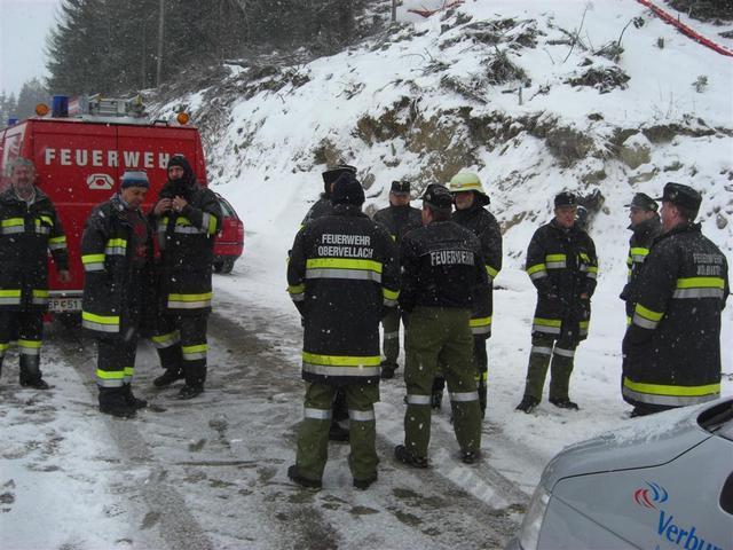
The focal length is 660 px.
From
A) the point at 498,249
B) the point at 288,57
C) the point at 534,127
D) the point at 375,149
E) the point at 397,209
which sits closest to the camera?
the point at 498,249

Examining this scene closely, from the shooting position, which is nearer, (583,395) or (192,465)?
(192,465)

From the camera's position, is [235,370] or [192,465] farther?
[235,370]

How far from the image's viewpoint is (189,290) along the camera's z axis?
19.4 feet

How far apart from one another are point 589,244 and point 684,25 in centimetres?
1397

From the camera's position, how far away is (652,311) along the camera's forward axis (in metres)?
4.16

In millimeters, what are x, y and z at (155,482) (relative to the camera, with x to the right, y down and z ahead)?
(-1357, 1335, 4223)

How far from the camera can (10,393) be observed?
578 cm

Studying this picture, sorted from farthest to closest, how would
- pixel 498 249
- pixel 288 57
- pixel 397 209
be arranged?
pixel 288 57
pixel 397 209
pixel 498 249

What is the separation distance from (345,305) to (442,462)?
1.46 m

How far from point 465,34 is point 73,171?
1421 cm

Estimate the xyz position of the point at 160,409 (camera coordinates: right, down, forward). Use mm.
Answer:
(-1781, 1166, 5695)

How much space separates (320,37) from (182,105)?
732 centimetres

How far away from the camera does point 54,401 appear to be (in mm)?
5656

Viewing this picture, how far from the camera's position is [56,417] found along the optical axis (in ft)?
17.3

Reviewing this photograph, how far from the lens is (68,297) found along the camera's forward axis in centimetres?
731

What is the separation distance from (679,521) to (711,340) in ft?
9.29

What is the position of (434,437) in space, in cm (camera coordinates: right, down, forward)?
(55, 131, 530)

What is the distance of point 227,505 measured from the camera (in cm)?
397

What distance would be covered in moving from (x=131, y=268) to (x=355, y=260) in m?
2.38

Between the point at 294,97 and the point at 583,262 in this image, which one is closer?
the point at 583,262

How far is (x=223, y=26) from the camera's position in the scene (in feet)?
110

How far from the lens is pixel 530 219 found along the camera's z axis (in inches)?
513
